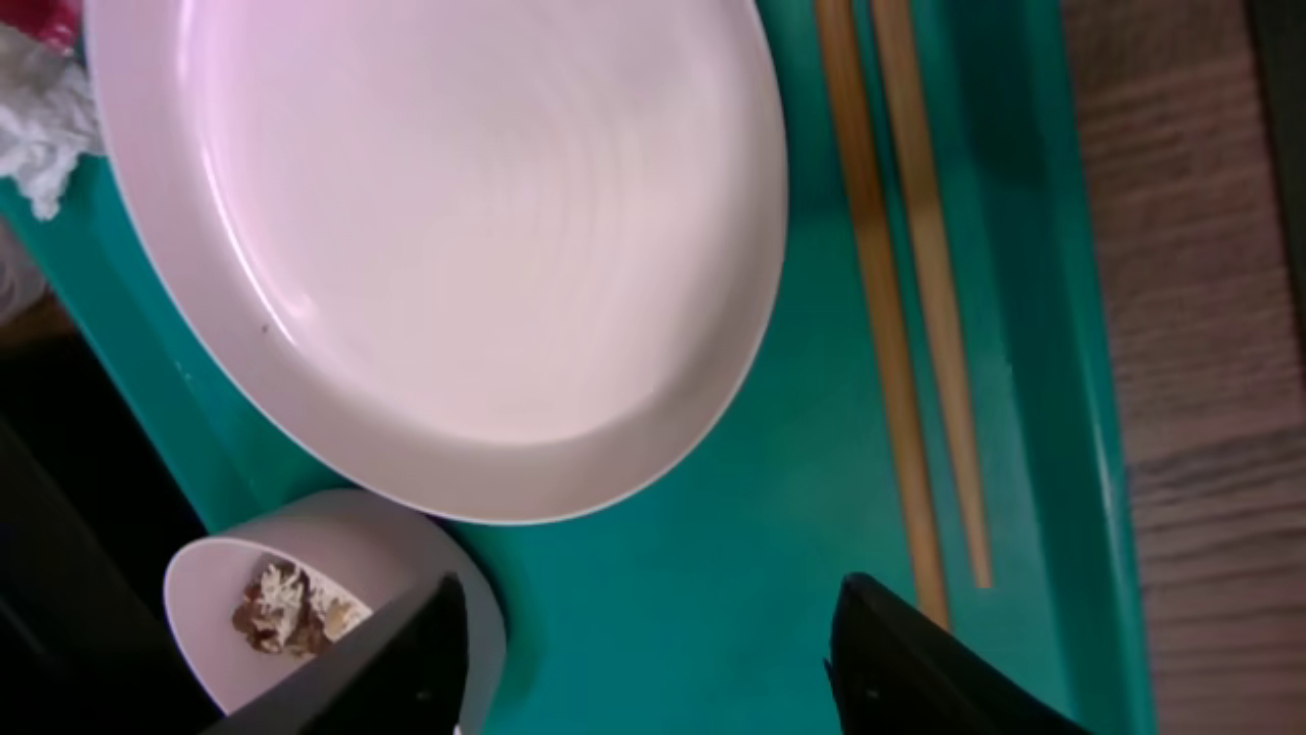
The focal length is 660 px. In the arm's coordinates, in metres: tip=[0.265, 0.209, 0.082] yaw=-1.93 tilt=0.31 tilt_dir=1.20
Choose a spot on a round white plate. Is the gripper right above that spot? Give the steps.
Round white plate: at (456, 194)
Spot straight below the gripper: (737, 405)
Offset right in the picture ≈ -0.078 m
Offset up in the picture ≈ 0.041 m
Picture right, in the arm's axes = (cos(yaw), sin(yaw)) = (cos(-1.93), sin(-1.93)) = (-0.352, -0.936)
Picture up, in the arm's axes = (-sin(yaw), cos(yaw)) = (0.936, -0.352)
Move = offset right * picture right + offset up * picture up = -0.078 * (-0.352, -0.936) + 0.041 * (0.936, -0.352) = (0.066, 0.059) m
Target = tip + move = (0.265, 0.209) + (0.066, 0.059) = (0.331, 0.268) m
Distance to move = sqrt(0.066^2 + 0.059^2) = 0.089 m
Lined up (within 0.02 m)? 0.089 >= 0.02, so no
